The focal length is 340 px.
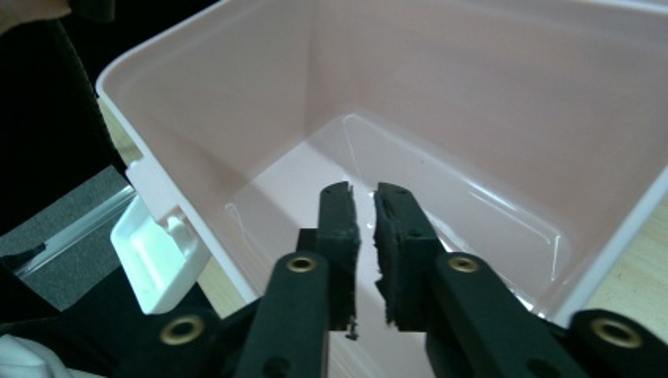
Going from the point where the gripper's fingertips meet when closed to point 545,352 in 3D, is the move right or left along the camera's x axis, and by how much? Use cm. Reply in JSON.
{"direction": "right", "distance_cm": 2.2}

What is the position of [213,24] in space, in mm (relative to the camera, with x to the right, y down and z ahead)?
(-69, -97, 198)

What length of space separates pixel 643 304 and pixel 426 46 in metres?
0.18

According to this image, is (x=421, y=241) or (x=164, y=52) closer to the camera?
(x=421, y=241)

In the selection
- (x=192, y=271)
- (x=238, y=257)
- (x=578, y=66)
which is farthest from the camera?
(x=238, y=257)

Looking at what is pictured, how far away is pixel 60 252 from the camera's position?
1.08 meters

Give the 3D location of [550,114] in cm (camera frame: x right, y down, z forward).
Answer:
(10.3, -3.6, 16.0)

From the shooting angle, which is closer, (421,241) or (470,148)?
(421,241)

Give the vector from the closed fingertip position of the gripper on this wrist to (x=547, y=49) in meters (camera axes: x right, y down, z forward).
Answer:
(0.082, -0.068, 0.031)

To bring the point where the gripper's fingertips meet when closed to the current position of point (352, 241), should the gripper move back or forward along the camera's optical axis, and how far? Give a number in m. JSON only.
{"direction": "back", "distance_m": 0.033}

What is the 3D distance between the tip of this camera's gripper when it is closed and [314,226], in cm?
13.2

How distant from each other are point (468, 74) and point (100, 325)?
394 mm

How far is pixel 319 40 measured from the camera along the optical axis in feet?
0.81

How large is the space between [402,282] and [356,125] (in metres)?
0.23

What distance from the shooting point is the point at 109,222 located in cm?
111.3

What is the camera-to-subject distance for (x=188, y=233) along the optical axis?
10.7 cm

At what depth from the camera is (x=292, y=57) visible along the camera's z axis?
0.797 feet

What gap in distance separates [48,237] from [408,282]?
143.1 cm

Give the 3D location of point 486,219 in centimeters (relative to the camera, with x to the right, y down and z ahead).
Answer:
(9.7, 1.9, 21.5)

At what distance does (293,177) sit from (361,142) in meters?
0.06

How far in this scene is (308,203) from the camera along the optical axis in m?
0.25

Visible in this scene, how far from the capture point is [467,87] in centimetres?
19.1

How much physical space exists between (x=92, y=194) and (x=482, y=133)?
1384 millimetres

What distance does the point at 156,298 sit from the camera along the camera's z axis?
0.11m

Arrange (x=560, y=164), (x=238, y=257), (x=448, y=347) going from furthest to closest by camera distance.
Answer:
(x=238, y=257), (x=560, y=164), (x=448, y=347)

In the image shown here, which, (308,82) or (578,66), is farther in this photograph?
(308,82)

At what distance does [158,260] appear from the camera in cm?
12.3
